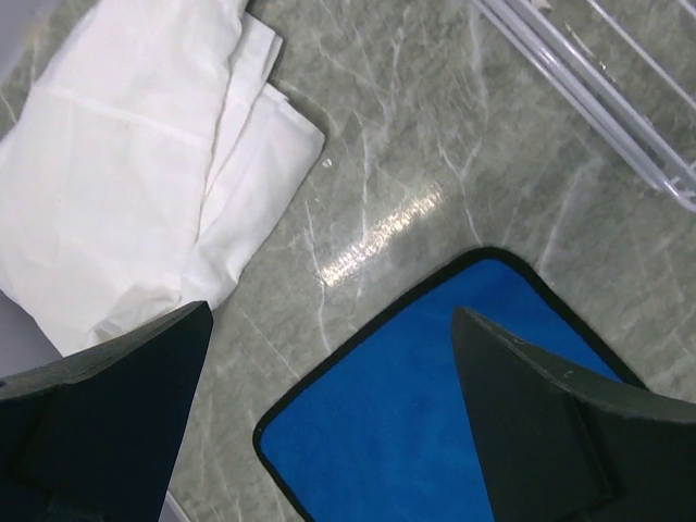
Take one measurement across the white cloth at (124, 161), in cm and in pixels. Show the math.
Real span ≈ 23.4 cm
Edge pixels: (28, 99), (257, 247)
Apparent span = √((257 − 28)² + (247 − 99)²) = 273 px
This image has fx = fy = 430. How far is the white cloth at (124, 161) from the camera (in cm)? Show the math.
Distance = focal length × real span ÷ apparent span = 430 × 23.4 ÷ 273 = 36.9 cm
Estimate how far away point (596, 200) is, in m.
0.28
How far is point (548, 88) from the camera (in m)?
0.28
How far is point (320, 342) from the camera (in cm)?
35.0
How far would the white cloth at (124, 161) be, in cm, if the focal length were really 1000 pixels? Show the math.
Distance = focal length × real span ÷ apparent span = 1000 × 23.4 ÷ 273 = 85.7 cm
